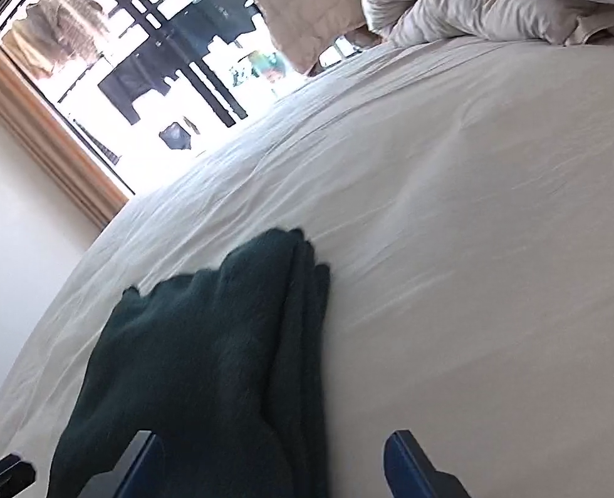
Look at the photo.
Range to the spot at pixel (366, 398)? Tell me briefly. I'd say 7.3 inches.
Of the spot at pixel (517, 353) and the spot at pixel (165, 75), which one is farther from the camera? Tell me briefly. Farther: the spot at pixel (165, 75)
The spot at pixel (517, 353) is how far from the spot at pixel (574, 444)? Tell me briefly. They're about 2.1 inches apart.
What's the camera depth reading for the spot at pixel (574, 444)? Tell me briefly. Its depth is about 4.3 inches.
